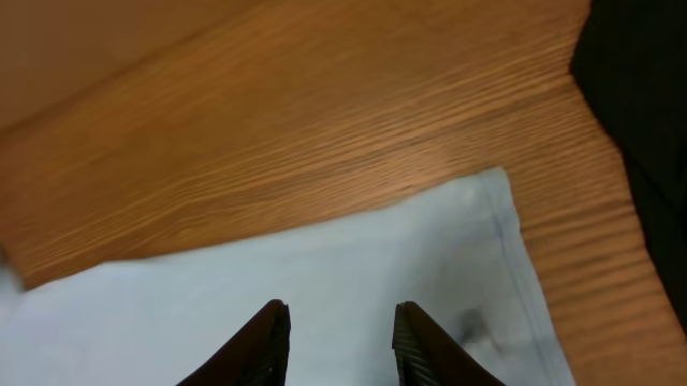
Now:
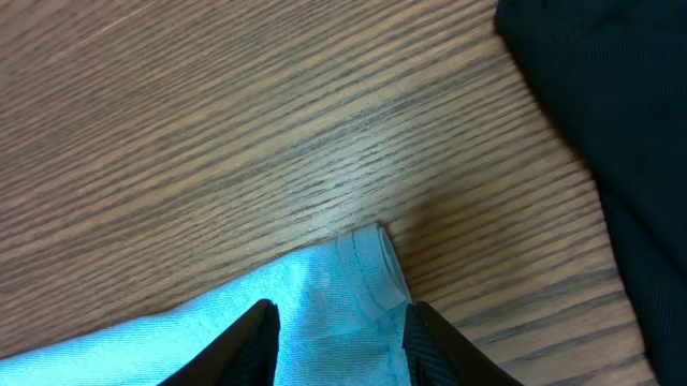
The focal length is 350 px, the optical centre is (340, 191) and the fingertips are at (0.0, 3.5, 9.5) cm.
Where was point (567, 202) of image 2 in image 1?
[605, 163]
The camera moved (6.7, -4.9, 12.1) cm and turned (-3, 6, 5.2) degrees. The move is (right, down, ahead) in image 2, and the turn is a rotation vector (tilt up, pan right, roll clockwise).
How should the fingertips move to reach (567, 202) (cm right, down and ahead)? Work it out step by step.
In image 1: (605, 163)
Lens distortion: small
Without the rotation = (605, 163) rotated by (3, -6, -5.2) degrees = (549, 126)
Disparity in y = 126 − 202 = -76 px
Pixels from centre = 126 − 191 = -65 px
Depth = (focal length × move down − pixels from centre × move ahead) ÷ disparity = (350 × (-4.9) − (-65) × 12.1) ÷ (-76) = (-1715 − (-786.5)) ÷ (-76) = -928.5 ÷ (-76) = 12.2 cm
Right of the camera = (x − centre x) × depth ÷ focal length = (567 − 340) × 12.2 ÷ 350 = 7.9 cm
Down from the camera = (y − centre y) × depth ÷ focal length = (202 − 191) × 12.2 ÷ 350 = 0.4 cm
Offset = (right, down, depth) − fingertips = (7.9, 0.4, 12.2) − (0.0, 3.5, 9.5) = (7.9, -3.1, 2.7) cm
Between the fingers? no
